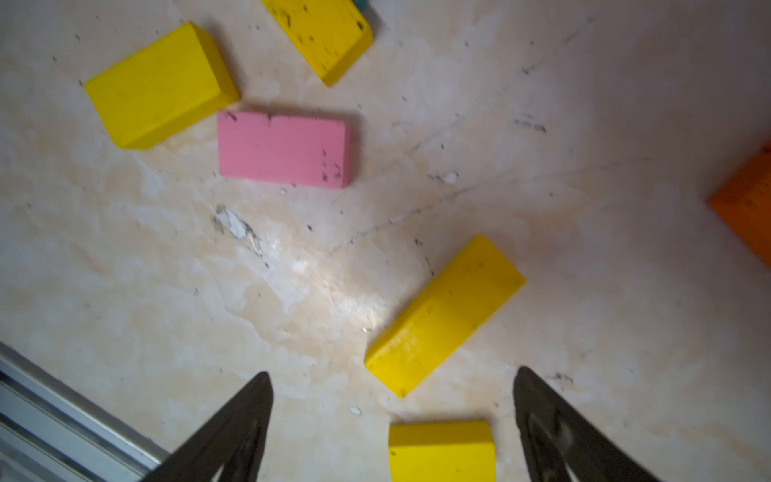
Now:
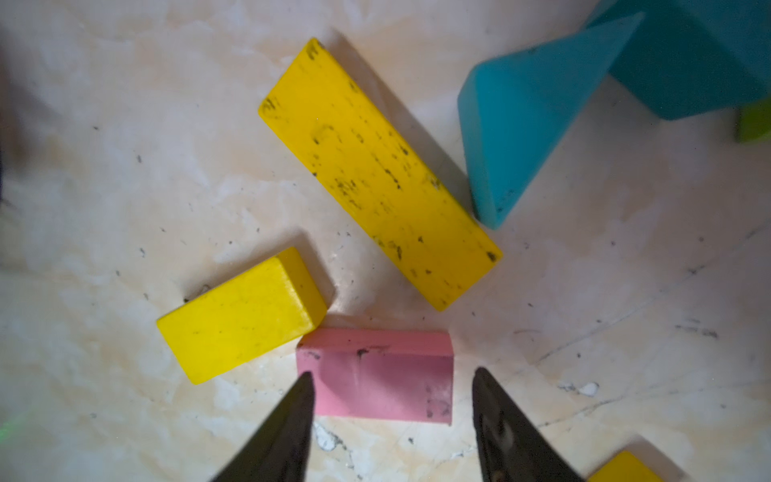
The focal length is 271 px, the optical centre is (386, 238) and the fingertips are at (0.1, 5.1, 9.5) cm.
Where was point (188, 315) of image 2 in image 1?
[112, 77]
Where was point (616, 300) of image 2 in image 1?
[470, 96]
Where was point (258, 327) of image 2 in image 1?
[174, 89]
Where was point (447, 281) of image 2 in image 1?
[326, 48]
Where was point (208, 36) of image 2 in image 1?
out of view
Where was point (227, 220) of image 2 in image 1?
[154, 11]
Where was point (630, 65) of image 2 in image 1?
out of view
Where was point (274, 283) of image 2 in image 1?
[189, 47]
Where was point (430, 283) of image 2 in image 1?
[314, 50]
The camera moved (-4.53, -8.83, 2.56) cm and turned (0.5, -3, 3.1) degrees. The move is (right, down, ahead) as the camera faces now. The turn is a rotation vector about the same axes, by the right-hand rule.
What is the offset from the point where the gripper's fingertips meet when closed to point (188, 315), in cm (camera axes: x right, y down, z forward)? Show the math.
In image 1: (112, 77)
Lens distortion: small, but non-square pixels can throw off triangulation
Depth by eye ≈ 10.4 cm
Right of the camera ≈ -7.6 cm
Down from the camera ≈ 2.8 cm
Offset = (right, down, depth) − fingertips = (-7.6, 2.8, 10.4) − (0.1, 5.1, 9.5) = (-7.7, -2.3, 0.9) cm
Between the fingers? no
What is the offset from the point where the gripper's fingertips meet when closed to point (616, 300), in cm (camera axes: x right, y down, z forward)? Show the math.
In image 1: (470, 96)
Lens distortion: small
Corrected for the turn = (470, 96) rotated by (-0.5, 3, -3.1) degrees = (477, 92)
Shift in y = 92 − 300 = -208 px
Pixels from centre = 92 − 238 = -146 px
Depth = (focal length × move down − pixels from centre × move ahead) ÷ shift = (271 × (-8.83) − (-146) × 2.56) ÷ (-208) = (-2392.93 − (-373.76)) ÷ (-208) = -2019.17 ÷ (-208) = 9.7 cm
Right of the camera = (x − centre x) × depth ÷ focal length = (616 − 386) × 9.7 ÷ 271 = 8.2 cm
Down from the camera = (y − centre y) × depth ÷ focal length = (300 − 238) × 9.7 ÷ 271 = 2.2 cm
Offset = (right, down, depth) − fingertips = (8.2, 2.2, 9.7) − (0.1, 5.1, 9.5) = (8.1, -2.9, 0.2) cm
Between the fingers? no
